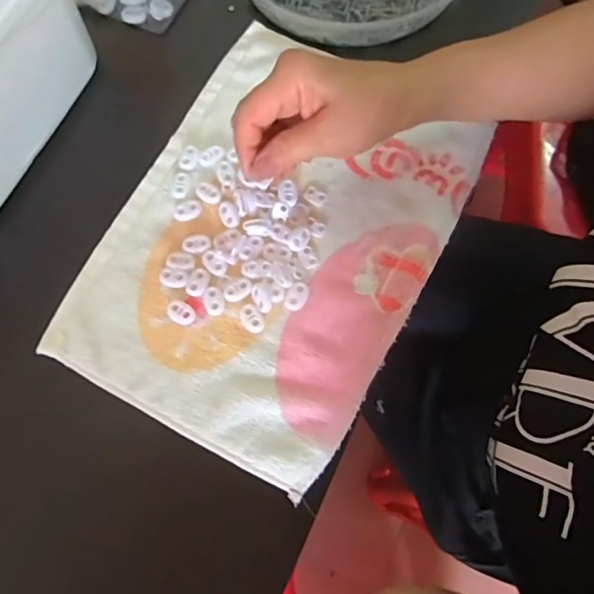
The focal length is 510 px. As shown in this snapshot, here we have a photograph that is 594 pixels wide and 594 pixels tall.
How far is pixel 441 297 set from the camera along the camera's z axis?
1.750ft

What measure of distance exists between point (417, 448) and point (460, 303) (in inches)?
6.06

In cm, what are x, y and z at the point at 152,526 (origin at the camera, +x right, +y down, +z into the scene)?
(-14.2, 22.6, 50.0)

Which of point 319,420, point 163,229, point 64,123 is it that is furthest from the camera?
point 64,123

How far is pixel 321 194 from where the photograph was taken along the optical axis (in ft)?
1.323

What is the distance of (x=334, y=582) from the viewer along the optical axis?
103.3 centimetres

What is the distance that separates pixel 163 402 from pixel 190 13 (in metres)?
0.362

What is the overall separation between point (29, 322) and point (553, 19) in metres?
0.480

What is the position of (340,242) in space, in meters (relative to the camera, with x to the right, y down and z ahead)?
(0.034, -0.042, 0.391)

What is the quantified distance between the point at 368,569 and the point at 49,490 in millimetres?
784

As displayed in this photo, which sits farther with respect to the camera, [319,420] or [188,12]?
[188,12]

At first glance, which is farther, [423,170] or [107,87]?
[107,87]

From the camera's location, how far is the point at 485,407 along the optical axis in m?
0.477

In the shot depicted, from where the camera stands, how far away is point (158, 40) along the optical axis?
0.470 meters

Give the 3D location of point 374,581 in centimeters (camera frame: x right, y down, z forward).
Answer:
(15.9, 58.6, 104.3)

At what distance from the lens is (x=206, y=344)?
1.217 ft

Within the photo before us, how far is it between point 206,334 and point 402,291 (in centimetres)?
15.0

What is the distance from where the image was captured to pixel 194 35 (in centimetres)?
47.4

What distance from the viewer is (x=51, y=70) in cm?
41.7

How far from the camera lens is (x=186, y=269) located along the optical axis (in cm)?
38.5

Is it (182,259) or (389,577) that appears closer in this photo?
(182,259)

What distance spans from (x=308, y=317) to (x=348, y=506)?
872 millimetres

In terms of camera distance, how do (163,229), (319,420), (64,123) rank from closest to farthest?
(319,420)
(163,229)
(64,123)
